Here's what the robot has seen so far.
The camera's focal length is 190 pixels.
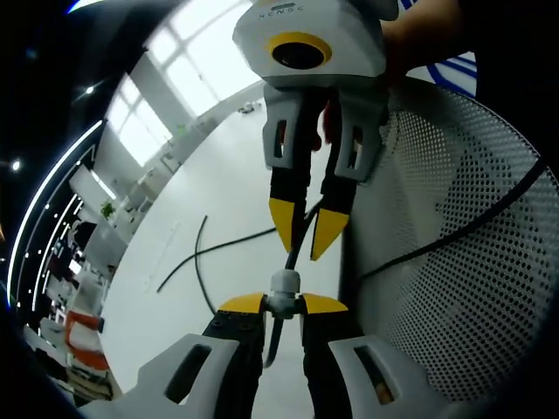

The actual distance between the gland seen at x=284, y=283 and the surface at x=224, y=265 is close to 30cm.
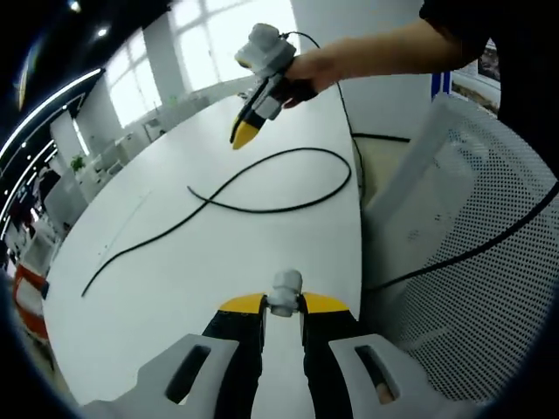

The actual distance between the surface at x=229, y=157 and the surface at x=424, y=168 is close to 50cm.
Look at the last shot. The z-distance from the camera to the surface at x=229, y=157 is 53cm.
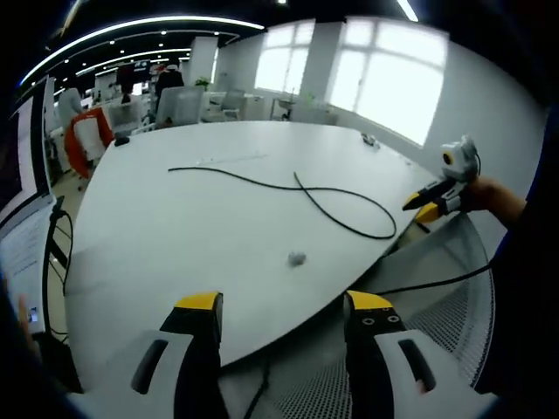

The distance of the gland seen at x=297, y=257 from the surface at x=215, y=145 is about 64cm.
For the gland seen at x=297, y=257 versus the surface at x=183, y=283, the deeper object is the gland seen at x=297, y=257.
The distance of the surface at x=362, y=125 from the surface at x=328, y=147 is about 166cm.
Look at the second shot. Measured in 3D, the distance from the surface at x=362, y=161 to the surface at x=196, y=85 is 238cm.
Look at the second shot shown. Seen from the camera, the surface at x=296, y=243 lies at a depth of 28cm.
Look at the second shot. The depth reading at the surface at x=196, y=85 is 195cm.
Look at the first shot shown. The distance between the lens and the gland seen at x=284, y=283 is 11cm.
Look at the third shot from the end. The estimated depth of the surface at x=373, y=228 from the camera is 27cm.
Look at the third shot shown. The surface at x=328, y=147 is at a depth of 101cm.
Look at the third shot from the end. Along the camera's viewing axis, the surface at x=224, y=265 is 37cm out.
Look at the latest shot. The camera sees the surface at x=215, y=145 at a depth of 75cm.
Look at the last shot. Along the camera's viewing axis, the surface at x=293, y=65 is 274cm out.
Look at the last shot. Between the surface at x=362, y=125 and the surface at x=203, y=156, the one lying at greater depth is the surface at x=362, y=125.
